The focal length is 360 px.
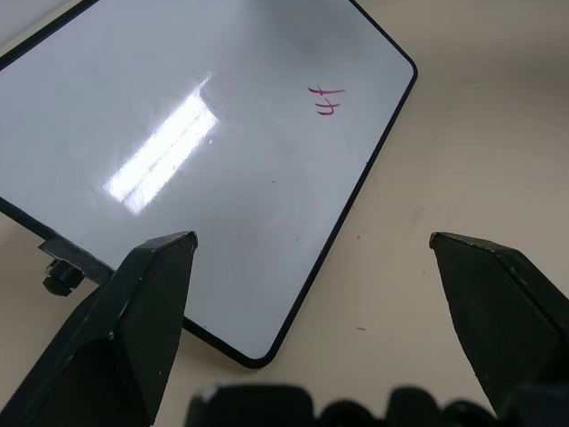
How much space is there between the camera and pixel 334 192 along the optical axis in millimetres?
205

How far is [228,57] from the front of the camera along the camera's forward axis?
0.638ft

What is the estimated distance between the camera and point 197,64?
7.30 inches

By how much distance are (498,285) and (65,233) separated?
14.6 cm

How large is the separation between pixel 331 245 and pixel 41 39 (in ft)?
0.55

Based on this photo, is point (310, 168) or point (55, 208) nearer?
point (55, 208)

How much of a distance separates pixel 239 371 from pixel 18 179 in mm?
126

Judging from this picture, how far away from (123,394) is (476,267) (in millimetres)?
79

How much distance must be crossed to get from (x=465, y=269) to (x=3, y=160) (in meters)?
0.16

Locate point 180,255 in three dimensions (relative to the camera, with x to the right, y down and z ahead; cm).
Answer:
(-2.7, 1.1, 9.2)

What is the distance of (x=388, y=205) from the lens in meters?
0.22

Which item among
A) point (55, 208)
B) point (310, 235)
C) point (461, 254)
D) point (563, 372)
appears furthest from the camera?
point (310, 235)

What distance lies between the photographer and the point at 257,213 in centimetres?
18.0

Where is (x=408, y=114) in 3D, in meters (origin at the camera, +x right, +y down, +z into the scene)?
(0.091, -0.073, 0.260)

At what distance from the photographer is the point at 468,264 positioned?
8.5 cm

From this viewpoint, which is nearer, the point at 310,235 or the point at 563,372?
the point at 563,372

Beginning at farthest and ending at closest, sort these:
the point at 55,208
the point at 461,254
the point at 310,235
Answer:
the point at 310,235
the point at 55,208
the point at 461,254

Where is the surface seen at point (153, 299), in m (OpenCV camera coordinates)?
(-0.026, 0.017, 0.071)

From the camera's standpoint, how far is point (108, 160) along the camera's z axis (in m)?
0.15

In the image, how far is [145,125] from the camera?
0.17 meters

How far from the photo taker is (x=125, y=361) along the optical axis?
60 millimetres

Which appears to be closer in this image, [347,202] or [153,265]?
[153,265]
